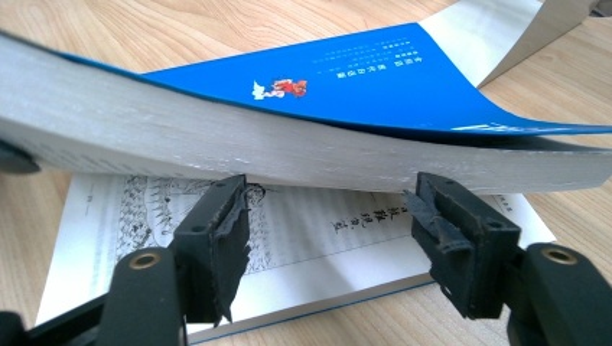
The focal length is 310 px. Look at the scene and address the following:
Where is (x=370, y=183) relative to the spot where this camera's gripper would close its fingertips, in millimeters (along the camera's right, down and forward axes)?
(17, -2, 14)

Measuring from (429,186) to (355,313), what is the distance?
3.58 inches

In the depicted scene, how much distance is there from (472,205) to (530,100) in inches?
7.65

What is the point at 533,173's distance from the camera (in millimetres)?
130

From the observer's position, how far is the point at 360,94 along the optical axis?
0.190 metres

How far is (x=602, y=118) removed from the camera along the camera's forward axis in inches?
8.08

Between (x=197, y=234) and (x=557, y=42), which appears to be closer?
(x=197, y=234)

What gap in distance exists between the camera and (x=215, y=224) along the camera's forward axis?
0.234 feet

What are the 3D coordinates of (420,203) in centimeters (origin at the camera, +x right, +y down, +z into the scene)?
(3.3, 0.9, 9.1)

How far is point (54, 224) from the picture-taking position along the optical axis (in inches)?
7.36

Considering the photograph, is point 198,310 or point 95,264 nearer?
point 198,310

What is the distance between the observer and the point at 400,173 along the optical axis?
12.4cm

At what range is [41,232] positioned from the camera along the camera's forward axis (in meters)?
0.184

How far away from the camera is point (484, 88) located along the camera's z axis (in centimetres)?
22.6

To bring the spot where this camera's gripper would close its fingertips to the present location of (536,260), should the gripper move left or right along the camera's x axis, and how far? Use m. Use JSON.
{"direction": "right", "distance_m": 0.036}

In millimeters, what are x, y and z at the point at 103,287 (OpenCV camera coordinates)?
(-107, 61, 165)

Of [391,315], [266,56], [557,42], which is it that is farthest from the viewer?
[557,42]

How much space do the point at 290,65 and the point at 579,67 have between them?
0.707 feet

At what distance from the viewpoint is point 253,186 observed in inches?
7.61

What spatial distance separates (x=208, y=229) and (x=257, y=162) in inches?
2.30

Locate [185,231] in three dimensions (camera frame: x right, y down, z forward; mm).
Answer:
(-26, 12, 67)

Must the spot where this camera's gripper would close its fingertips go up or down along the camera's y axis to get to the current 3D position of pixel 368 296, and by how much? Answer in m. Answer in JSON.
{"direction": "down", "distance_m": 0.055}

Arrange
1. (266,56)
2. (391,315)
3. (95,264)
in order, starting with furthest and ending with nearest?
(266,56), (95,264), (391,315)

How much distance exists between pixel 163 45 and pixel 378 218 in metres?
0.239

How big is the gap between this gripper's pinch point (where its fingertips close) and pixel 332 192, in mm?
76

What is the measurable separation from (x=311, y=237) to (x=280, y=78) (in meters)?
0.103
